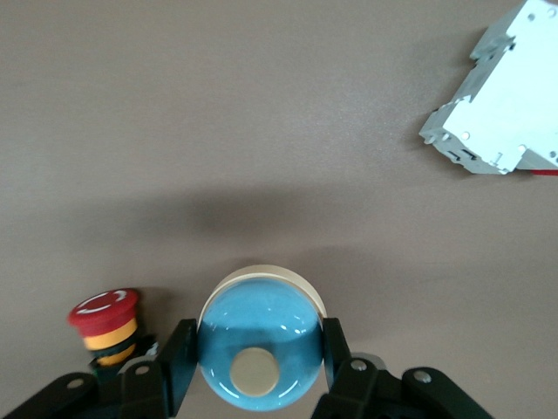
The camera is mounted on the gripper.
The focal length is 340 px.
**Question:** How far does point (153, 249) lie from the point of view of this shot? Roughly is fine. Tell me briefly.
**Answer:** 8 in from the camera.

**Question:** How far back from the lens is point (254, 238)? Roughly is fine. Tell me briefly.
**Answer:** Close to 8 in.

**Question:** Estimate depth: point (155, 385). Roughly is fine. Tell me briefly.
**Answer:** Close to 4 in.

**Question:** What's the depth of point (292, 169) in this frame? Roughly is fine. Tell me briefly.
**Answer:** 8 in, roughly.

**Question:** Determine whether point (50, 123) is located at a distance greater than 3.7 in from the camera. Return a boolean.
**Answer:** True

